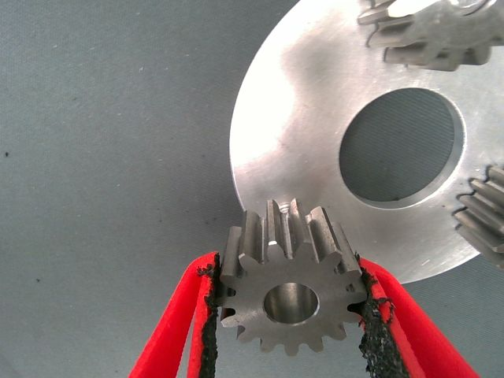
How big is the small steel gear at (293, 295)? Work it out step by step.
True span: about 4.7 cm
Edges: (293, 200), (293, 354)
Span in the image = 354 - 200 = 154 px
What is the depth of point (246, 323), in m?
0.088
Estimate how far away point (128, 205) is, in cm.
14.0
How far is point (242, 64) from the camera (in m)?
0.116
